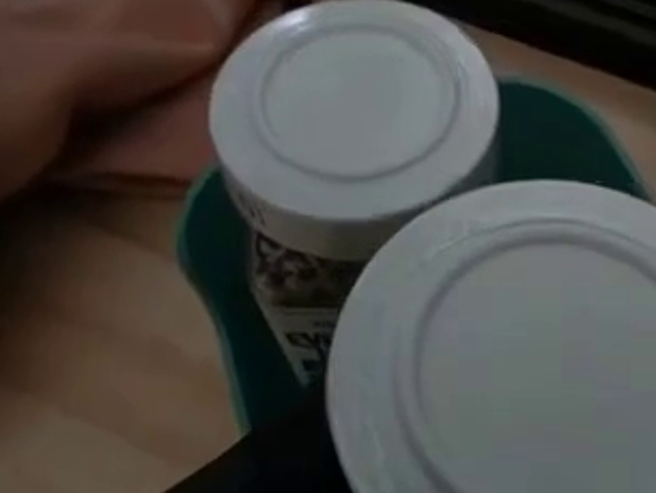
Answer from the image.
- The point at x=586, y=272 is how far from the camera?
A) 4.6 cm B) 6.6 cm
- B
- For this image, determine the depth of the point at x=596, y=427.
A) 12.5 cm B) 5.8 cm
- B
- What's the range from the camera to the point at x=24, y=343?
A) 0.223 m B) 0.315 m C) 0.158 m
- A
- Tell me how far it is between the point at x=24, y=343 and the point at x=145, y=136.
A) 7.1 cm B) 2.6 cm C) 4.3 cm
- A
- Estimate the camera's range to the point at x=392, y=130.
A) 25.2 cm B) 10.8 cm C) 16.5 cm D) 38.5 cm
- B
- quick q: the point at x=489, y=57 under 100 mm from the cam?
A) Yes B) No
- B
